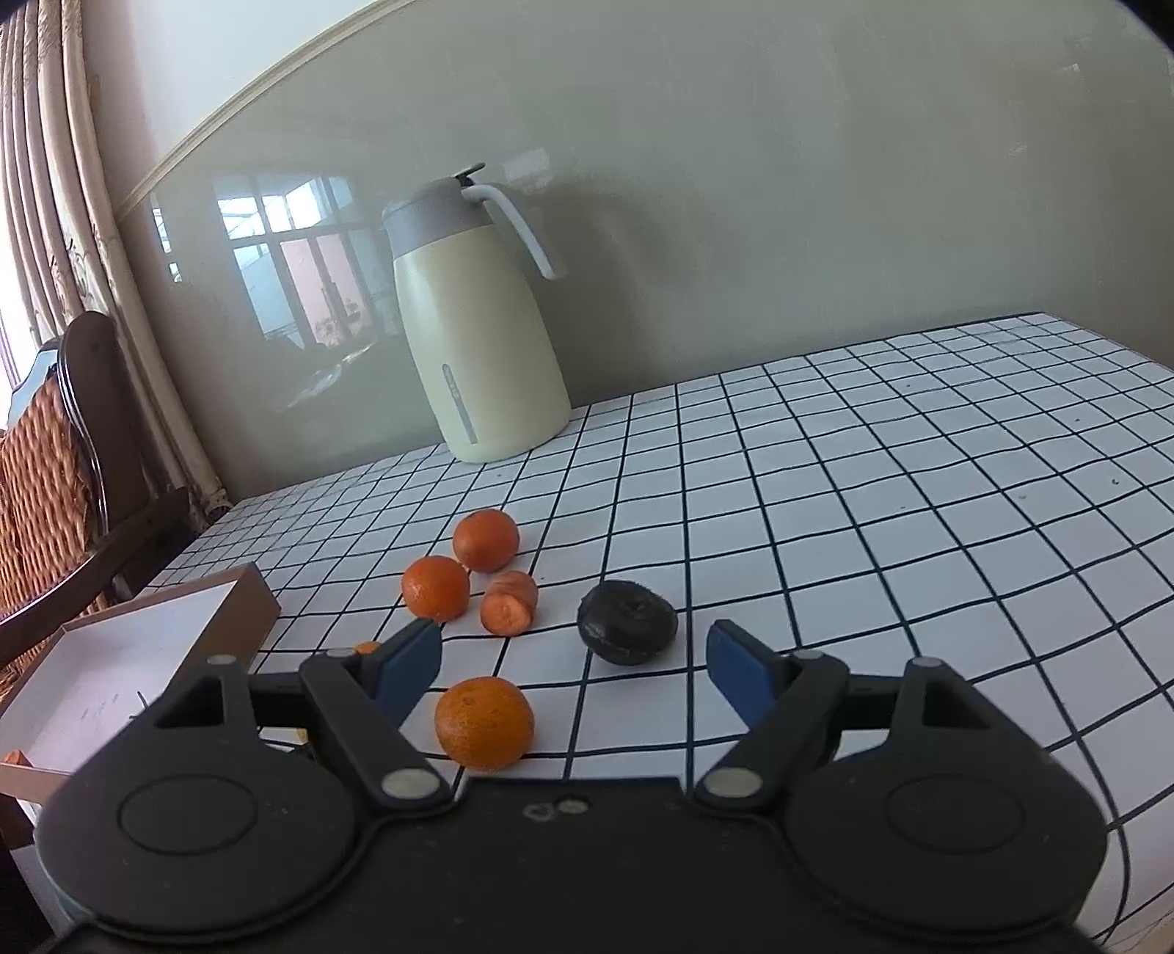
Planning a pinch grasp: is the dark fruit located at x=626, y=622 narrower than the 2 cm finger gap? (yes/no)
No.
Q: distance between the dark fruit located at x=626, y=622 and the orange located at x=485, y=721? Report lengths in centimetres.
It's about 7.2 cm.
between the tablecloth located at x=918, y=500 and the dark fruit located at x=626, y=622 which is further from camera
That would be the tablecloth.
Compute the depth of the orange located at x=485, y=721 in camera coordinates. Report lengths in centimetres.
It's 19.2 cm away.
